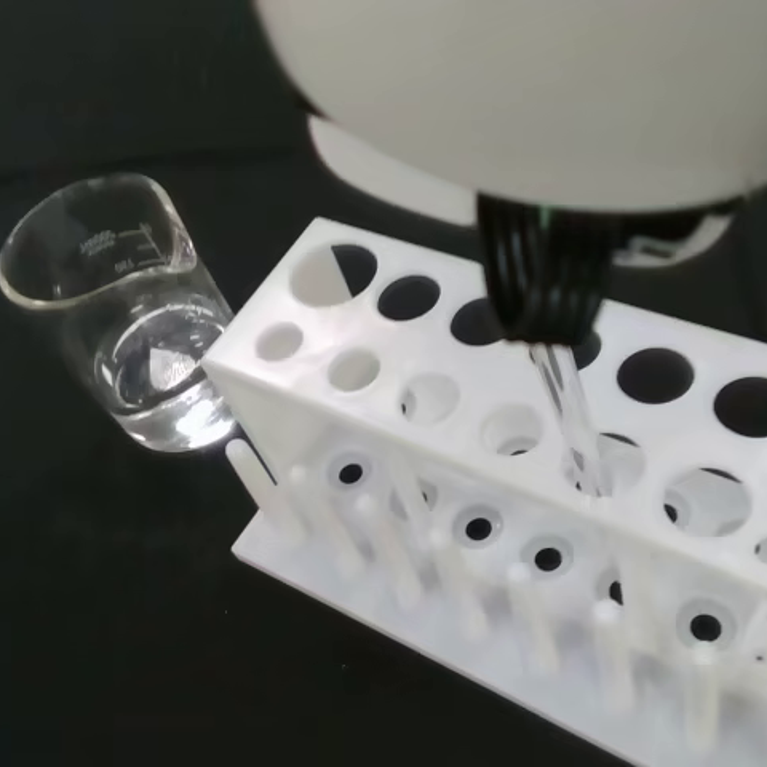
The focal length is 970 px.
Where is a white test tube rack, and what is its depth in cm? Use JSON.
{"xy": [437, 462], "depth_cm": 28.5}
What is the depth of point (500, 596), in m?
0.345
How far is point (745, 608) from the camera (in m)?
0.320
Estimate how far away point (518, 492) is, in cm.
27.2
